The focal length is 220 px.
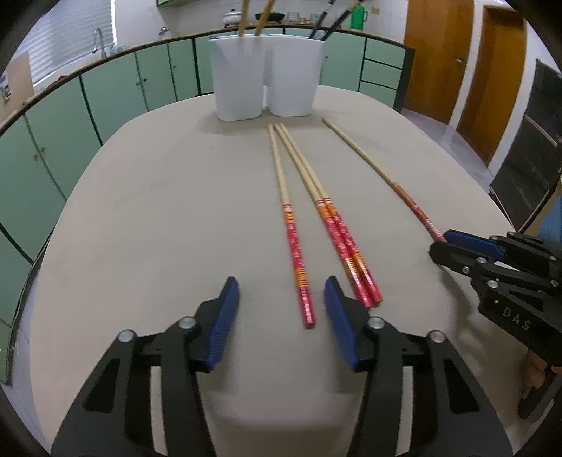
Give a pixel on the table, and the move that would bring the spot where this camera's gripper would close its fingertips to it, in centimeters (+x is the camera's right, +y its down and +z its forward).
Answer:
(158, 218), offset (-10.3, -4.5, 2.9)

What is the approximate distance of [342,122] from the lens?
0.28 metres

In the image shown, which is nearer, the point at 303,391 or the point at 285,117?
the point at 303,391

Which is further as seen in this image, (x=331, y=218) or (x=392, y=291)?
(x=331, y=218)

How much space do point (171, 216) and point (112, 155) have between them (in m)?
0.21

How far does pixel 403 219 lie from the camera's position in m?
0.16

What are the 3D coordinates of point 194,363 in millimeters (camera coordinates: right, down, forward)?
(-31, 48, 62)

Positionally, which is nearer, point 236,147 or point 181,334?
point 181,334

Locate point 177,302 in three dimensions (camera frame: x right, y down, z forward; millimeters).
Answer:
(-65, 44, 117)

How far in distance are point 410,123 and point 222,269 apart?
40.4cm

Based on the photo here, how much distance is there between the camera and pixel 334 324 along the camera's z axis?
0.10 meters

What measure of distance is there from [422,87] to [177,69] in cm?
277.8

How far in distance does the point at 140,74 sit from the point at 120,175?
1.67 metres

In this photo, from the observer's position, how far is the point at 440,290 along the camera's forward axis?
0.398 ft

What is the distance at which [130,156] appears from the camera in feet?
0.75

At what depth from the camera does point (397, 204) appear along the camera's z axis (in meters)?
0.17

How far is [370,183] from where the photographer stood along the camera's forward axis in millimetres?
192

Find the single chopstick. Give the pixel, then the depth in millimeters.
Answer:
(297, 253), 137 millimeters

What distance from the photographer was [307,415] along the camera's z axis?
0.259 ft
